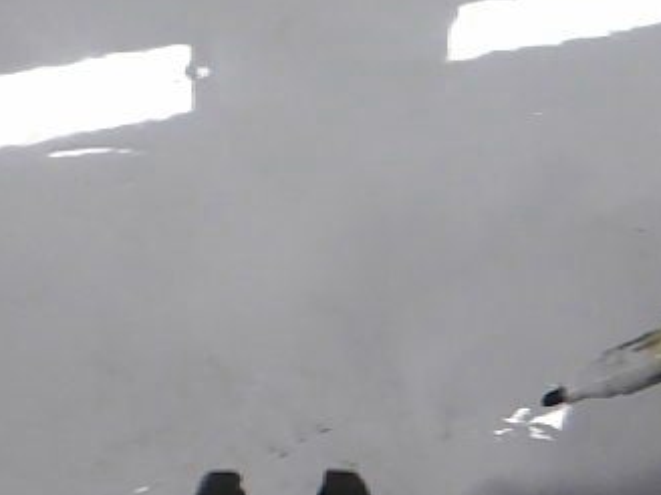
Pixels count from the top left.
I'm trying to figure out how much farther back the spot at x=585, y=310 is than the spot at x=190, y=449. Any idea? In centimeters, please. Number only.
11.4
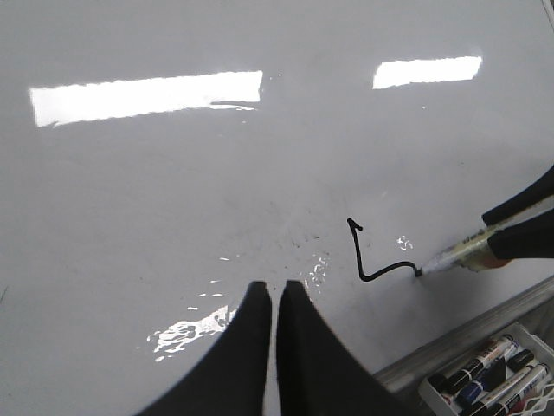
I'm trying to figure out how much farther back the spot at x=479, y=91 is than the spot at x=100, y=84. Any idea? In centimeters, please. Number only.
20.2
